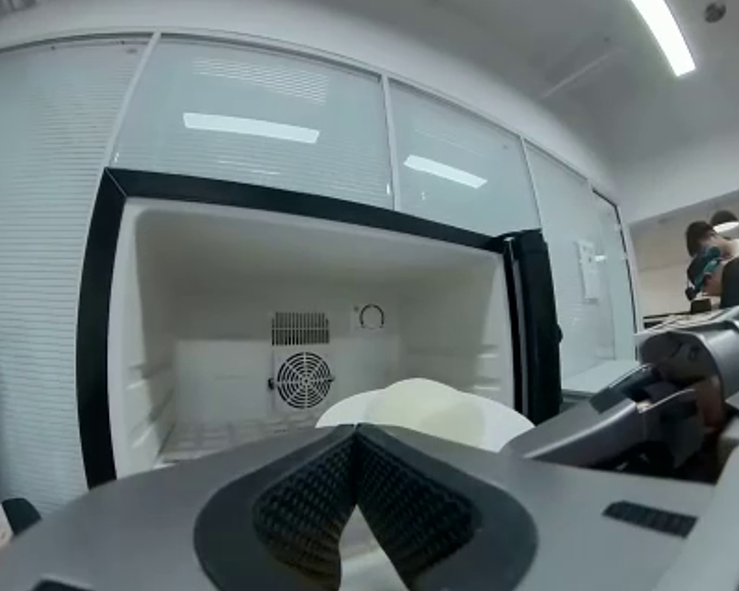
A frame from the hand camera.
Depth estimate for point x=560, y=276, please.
1586mm
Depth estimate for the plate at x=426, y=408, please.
169mm
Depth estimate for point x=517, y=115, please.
1709mm
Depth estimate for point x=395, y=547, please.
80mm
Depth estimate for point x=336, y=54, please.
1079mm
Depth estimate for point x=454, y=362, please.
362mm
